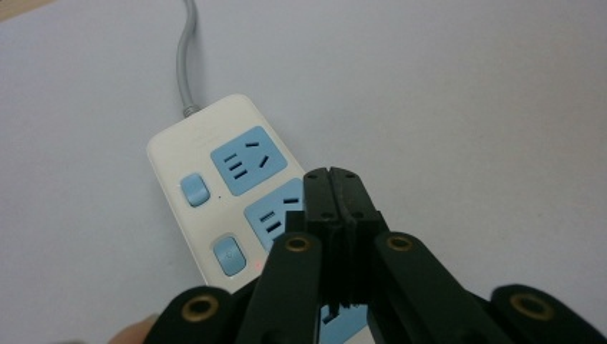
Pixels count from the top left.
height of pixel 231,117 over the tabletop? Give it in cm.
It's 3.0 cm up.
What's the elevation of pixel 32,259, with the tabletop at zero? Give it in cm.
Its height is 0.0 cm.
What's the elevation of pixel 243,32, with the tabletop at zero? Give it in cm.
Its height is 0.0 cm.
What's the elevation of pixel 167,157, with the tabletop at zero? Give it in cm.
It's 3.0 cm up.
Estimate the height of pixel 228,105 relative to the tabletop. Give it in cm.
Its height is 2.9 cm.
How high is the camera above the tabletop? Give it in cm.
The camera is at 17.8 cm.
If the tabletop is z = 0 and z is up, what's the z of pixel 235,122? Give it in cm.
It's 3.0 cm up.
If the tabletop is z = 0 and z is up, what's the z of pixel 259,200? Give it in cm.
It's 3.0 cm up.
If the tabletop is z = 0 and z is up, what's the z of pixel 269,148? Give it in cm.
It's 3.0 cm up.
